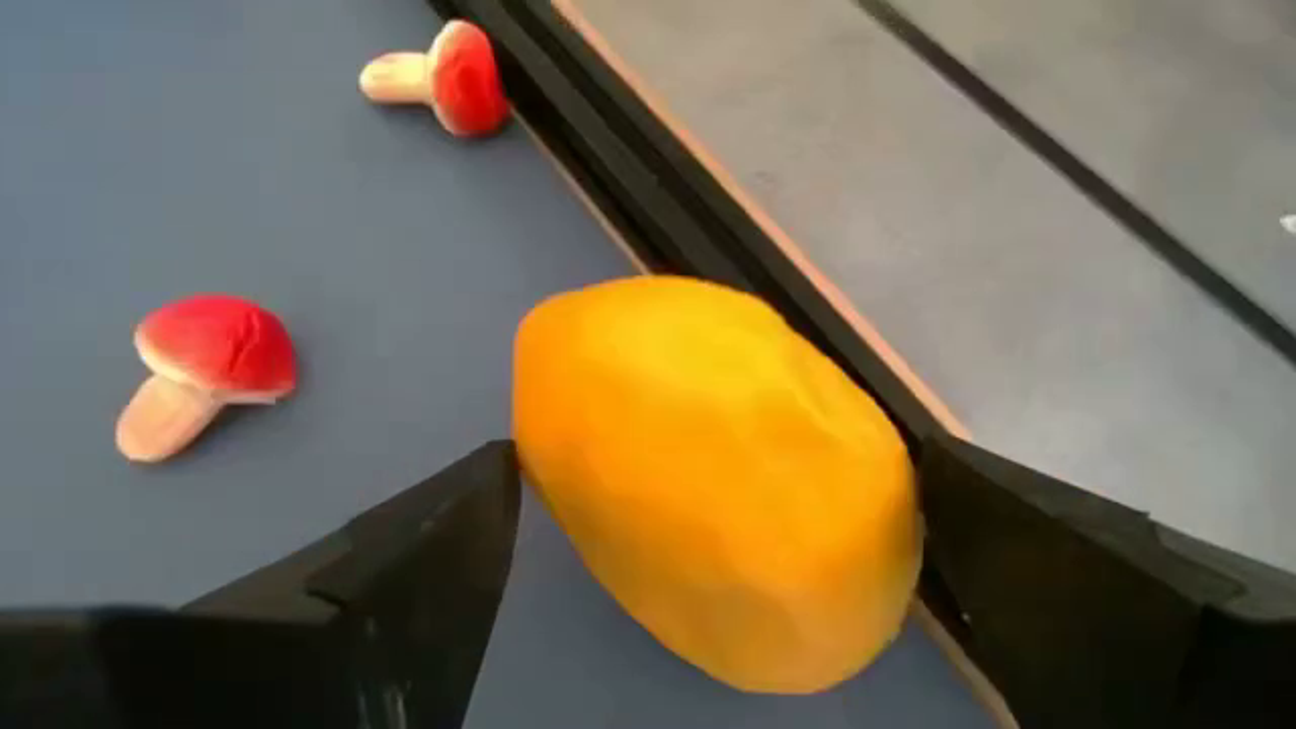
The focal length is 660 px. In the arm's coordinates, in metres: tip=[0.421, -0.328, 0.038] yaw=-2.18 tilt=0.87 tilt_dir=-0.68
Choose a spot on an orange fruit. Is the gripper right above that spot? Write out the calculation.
Orange fruit: at (707, 476)
Where the gripper would land: (710, 474)
Offset right in the image ≈ -0.003 m
Offset up in the image ≈ -0.007 m
Image right, in the arm's axes = (cos(yaw), sin(yaw)) = (cos(-2.18), sin(-2.18)) = (-0.572, -0.820)
Image up, in the arm's axes = (-sin(yaw), cos(yaw)) = (0.820, -0.572)
Move = offset right · image right + offset up · image up = -0.003 · (-0.572, -0.820) + (-0.007) · (0.820, -0.572) = (-0.004, 0.006) m
Goal = tip + move = (0.421, -0.328) + (-0.004, 0.006) = (0.417, -0.322) m
Distance to move = √((-0.004)² + 0.006²) = 0.007 m
Lined up (within 0.02 m)? 0.007 < 0.02, so yes
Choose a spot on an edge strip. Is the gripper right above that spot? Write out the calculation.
Edge strip: at (669, 193)
Where the gripper would land: (710, 474)
Offset right in the image ≈ -0.004 m
Offset up in the image ≈ 0.075 m
Image right, in the arm's axes = (cos(yaw), sin(yaw)) = (cos(-2.18), sin(-2.18)) = (-0.572, -0.820)
Image up, in the arm's axes = (-sin(yaw), cos(yaw)) = (0.820, -0.572)
Move = offset right · image right + offset up · image up = -0.004 · (-0.572, -0.820) + 0.075 · (0.820, -0.572) = (0.064, -0.040) m
Goal = tip + move = (0.421, -0.328) + (0.064, -0.040) = (0.485, -0.368) m
Distance to move = √(0.064² + (-0.040)²) = 0.075 m
Lined up (within 0.02 m)? 0.075 ≥ 0.02, so no
